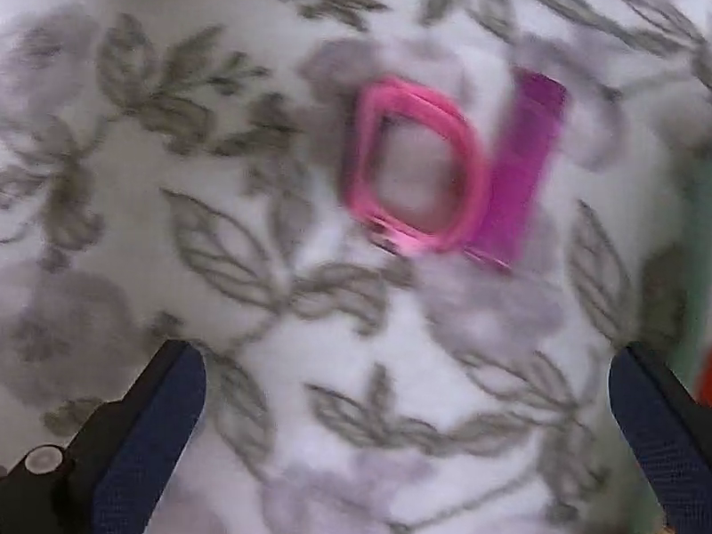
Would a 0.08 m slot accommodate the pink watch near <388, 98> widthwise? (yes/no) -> Yes.
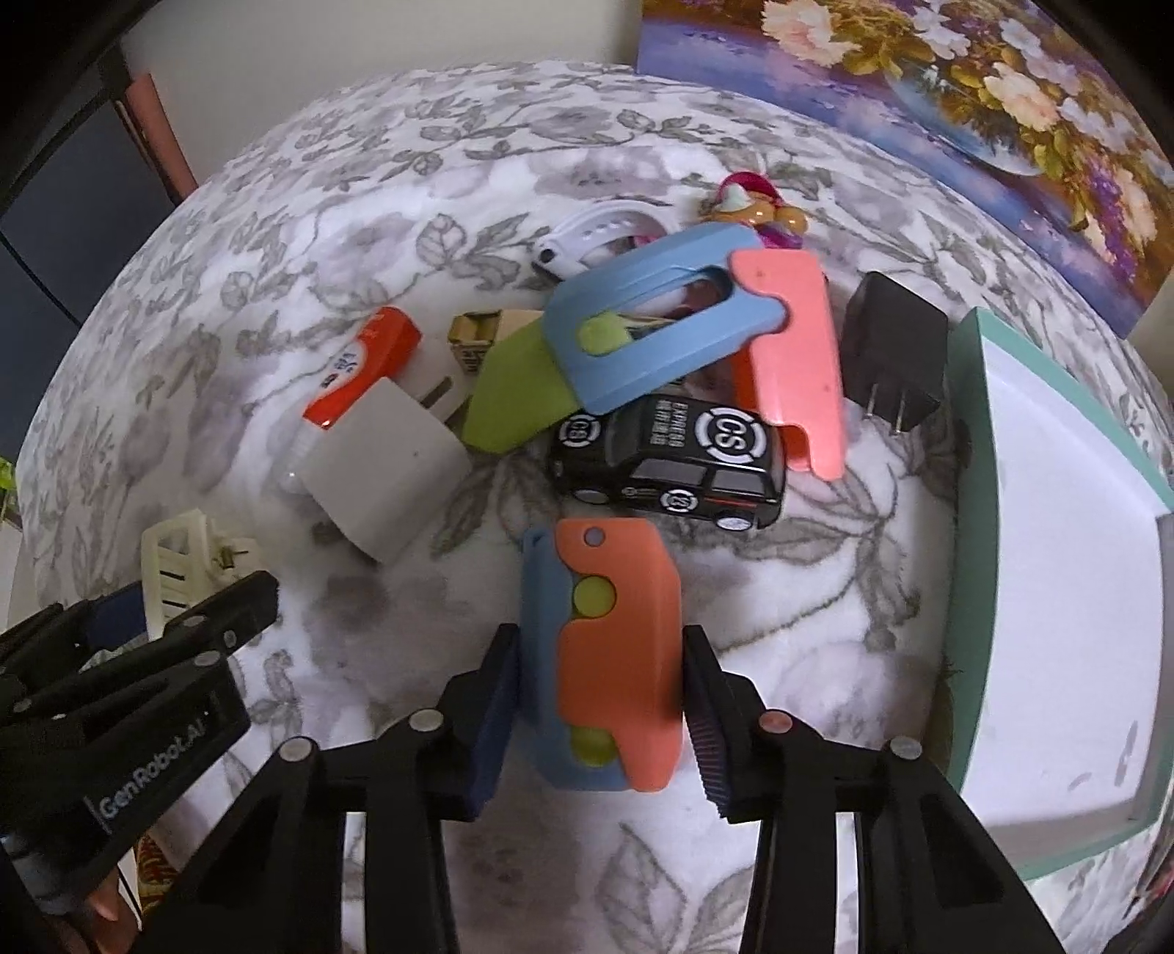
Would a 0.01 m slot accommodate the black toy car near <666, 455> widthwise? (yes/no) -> No.
